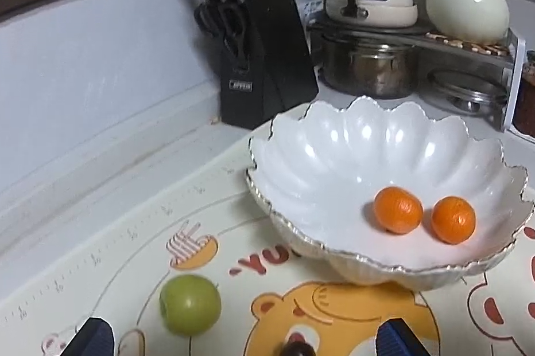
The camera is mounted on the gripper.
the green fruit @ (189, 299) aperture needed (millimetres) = 46
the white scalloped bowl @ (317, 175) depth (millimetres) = 396
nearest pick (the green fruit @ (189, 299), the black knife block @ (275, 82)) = green fruit
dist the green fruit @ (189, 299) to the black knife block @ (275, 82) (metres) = 0.367
